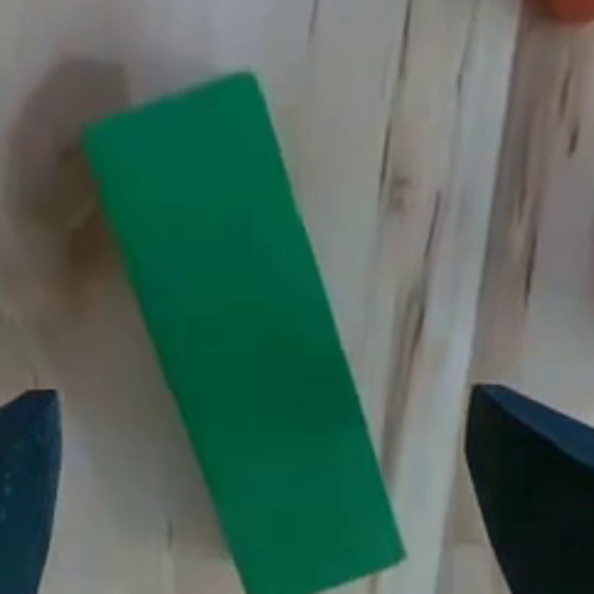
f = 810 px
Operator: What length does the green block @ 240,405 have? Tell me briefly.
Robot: 7.6 centimeters or so.
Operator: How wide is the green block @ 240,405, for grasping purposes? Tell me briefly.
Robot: Roughly 2.6 centimeters.
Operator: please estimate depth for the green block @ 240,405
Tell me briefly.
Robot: Estimated at 11.6 centimeters.
